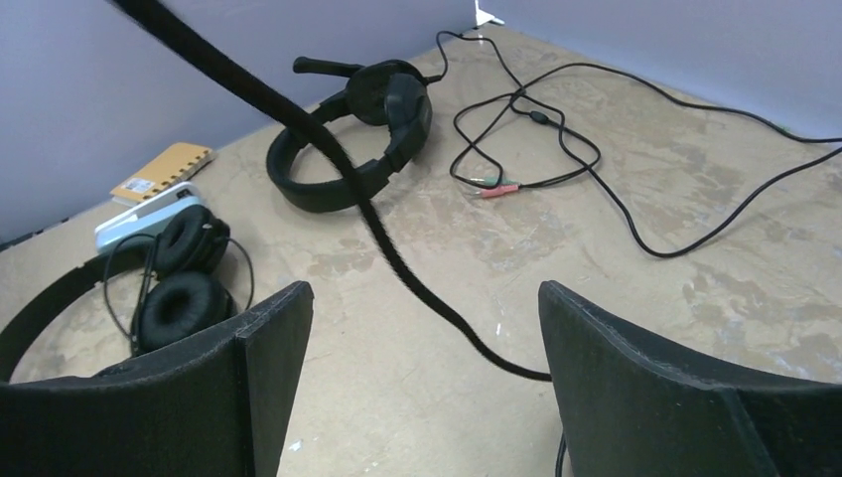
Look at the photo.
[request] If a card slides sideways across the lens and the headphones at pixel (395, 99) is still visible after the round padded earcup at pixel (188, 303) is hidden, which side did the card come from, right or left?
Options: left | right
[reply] left
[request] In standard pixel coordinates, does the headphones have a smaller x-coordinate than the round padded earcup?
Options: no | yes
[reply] no
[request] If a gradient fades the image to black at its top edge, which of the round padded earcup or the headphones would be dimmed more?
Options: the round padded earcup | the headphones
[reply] the headphones
